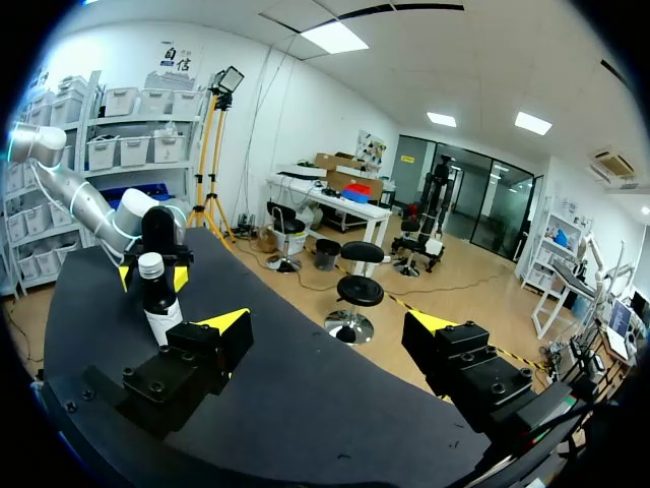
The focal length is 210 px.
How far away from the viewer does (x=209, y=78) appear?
1479 mm

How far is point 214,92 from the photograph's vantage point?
1.193 metres

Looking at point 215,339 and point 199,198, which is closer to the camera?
point 215,339

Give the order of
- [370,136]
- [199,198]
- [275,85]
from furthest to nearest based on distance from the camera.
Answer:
[370,136] → [275,85] → [199,198]

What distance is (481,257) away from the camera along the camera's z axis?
340.0cm

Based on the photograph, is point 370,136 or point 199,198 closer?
point 199,198

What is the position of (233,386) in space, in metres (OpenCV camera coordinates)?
(-0.160, 0.236, 0.266)

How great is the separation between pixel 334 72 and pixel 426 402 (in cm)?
353.0

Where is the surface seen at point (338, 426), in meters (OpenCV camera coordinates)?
(0.012, 0.278, 0.236)

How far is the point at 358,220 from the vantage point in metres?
3.409

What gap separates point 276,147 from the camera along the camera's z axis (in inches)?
99.40

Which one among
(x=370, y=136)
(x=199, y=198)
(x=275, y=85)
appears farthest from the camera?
(x=370, y=136)

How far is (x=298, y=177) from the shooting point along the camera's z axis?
88.71 inches

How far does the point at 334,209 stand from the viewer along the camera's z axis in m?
3.286

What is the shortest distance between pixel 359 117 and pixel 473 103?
2.058 m

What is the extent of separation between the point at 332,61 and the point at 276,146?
56.29 inches

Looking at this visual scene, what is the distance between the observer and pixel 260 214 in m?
2.764

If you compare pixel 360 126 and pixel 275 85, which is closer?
pixel 275 85

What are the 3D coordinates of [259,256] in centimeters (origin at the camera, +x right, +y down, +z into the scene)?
(-74.7, 14.4, 216.5)

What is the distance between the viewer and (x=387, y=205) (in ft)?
12.915

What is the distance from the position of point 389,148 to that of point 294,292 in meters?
4.221

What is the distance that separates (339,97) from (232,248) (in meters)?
2.801

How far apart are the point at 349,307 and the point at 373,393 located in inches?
54.69
